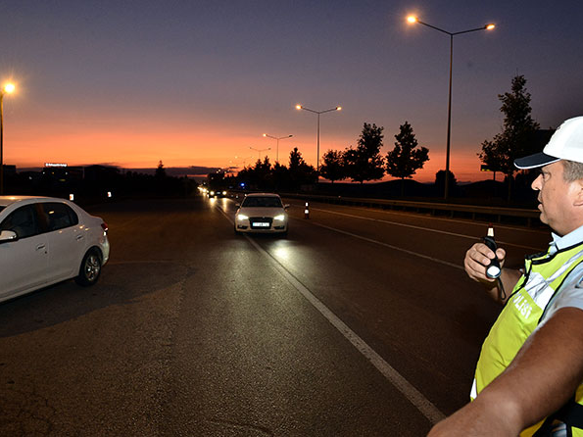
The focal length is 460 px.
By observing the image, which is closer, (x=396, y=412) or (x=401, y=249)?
(x=396, y=412)

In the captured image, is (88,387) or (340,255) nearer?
(88,387)

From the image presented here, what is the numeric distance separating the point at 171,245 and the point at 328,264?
5908mm

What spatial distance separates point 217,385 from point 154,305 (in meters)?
3.33

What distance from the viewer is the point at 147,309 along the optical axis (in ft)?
22.9

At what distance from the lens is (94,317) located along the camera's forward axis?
21.1 feet

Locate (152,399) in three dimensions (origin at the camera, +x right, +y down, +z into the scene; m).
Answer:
(-1.20, 1.56, 3.93)

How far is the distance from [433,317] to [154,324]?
154 inches

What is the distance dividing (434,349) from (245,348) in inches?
85.4

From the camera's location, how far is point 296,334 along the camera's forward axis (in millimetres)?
5777

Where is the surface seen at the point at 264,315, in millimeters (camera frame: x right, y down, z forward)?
(-398, 1408, 6612)

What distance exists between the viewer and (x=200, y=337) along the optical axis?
5.62m

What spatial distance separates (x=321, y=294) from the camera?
797 centimetres

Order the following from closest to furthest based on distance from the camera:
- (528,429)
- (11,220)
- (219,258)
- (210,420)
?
(528,429), (210,420), (11,220), (219,258)

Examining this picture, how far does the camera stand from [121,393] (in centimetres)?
403

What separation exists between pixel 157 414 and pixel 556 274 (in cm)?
319

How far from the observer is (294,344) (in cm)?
540

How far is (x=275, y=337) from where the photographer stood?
5.66 metres

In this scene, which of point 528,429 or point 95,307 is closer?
point 528,429

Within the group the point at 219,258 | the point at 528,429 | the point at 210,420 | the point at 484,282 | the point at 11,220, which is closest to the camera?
the point at 528,429

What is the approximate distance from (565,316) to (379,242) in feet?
46.5

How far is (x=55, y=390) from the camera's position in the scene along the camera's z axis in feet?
13.3

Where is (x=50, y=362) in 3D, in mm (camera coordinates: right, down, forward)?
(-2539, 1513, 4765)
